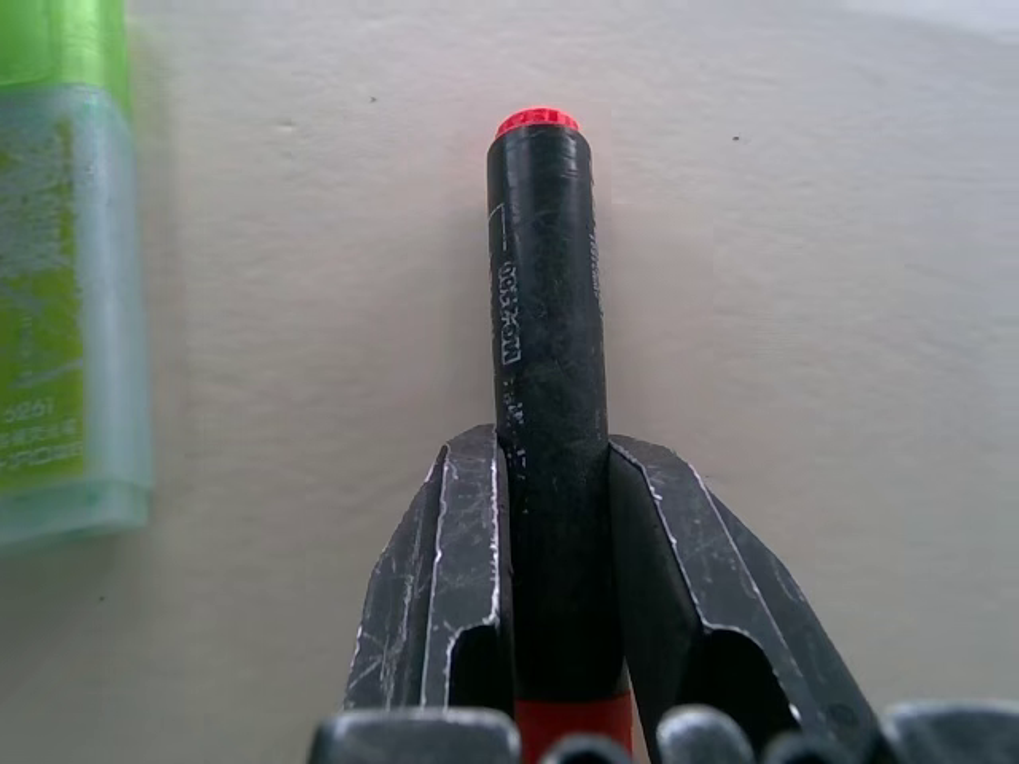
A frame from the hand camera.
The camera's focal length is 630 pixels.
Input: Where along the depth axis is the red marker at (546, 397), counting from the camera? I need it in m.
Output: 0.091 m
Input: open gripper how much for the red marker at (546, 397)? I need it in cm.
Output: 1.6 cm
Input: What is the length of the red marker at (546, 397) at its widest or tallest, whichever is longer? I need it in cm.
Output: 8.9 cm
